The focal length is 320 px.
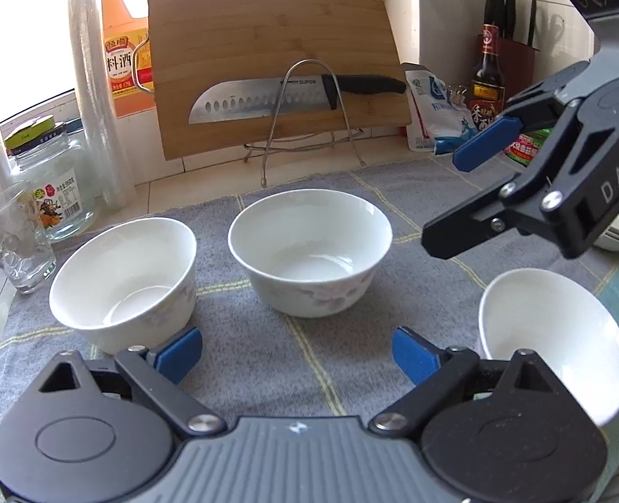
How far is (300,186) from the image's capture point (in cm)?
37.6

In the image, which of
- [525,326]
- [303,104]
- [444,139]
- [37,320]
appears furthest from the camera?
[444,139]

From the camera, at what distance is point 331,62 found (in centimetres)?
37.7

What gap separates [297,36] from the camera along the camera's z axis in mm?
354

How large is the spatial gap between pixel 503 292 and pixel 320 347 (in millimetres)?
120

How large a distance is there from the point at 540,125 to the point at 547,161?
9.2 centimetres

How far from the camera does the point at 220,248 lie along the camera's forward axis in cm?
28.0

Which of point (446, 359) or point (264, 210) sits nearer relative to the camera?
point (446, 359)

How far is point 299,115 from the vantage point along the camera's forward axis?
375 mm

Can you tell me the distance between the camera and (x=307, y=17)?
0.352 m

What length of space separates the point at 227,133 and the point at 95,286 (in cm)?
23.7

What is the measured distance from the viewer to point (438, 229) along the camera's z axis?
0.124 meters

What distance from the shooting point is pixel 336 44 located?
37.4cm

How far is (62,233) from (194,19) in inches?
12.47

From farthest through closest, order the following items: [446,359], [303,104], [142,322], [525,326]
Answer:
[303,104] → [525,326] → [142,322] → [446,359]

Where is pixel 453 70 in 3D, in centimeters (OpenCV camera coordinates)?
(30.1, -37.2, 52.7)

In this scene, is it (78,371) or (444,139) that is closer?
(78,371)

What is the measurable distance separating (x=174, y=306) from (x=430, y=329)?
16.7cm

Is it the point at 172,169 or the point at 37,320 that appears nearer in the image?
the point at 37,320

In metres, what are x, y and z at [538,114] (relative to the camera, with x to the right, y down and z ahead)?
(0.134, -0.080, 0.136)

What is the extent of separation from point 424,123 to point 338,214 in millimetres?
341

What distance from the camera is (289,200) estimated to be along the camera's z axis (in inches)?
9.79

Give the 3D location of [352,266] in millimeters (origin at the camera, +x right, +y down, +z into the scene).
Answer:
(34, 12, 247)
